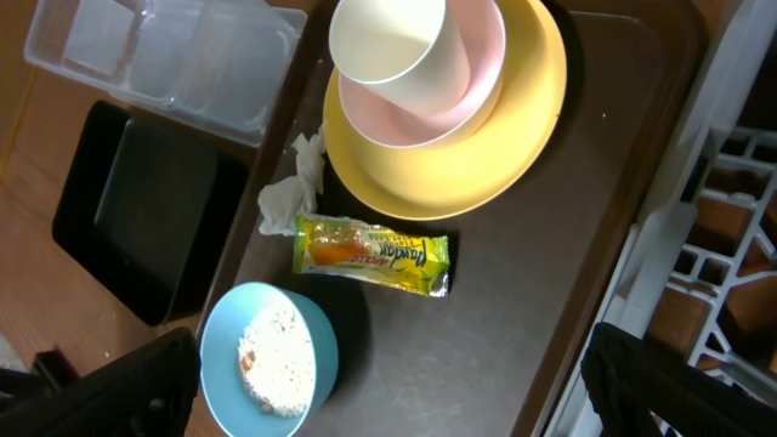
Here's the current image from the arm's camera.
Q: For the green-and-yellow wrapper seen at <355, 249>, is its width over 7 centimetres? Yes or no?
A: No
Q: In terms of distance to the camera, which is greater: the pale pink bowl seen at <386, 125> or the white cup seen at <395, 38>?
A: pale pink bowl
